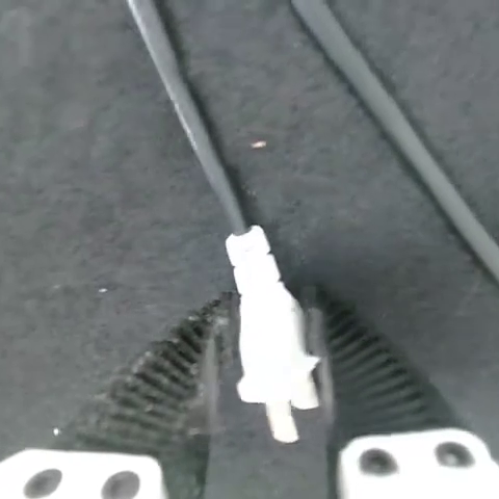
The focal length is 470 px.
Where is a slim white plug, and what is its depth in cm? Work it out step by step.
Location: (267, 349)
Endpoints: (267, 240), (284, 442)
Span in pixels = √((284 - 267)² + (442 - 240)²) = 203 px
Physical span ≈ 5.0 cm
Distance from the camera = focal length × physical span / span in pixels = 470 × 5.0 / 203 = 11.6 cm
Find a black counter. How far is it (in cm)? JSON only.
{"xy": [53, 207], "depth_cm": 10.9}
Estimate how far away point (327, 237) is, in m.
0.111
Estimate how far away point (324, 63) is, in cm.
9.4
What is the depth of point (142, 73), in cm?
9.5
